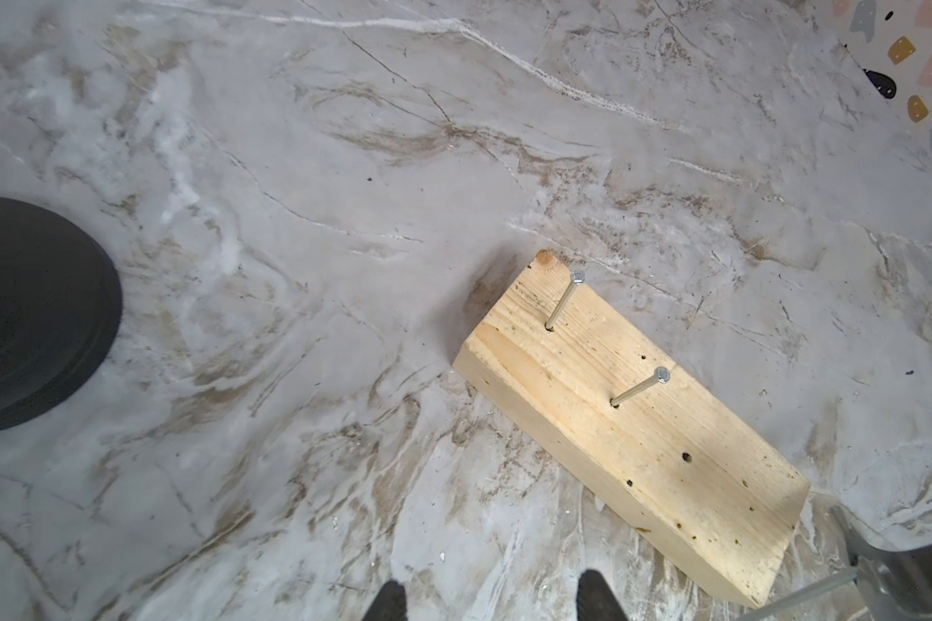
lateral correction for the wood block at [665, 445]: Right
camera range to the wood block at [665, 445]: 0.23 metres
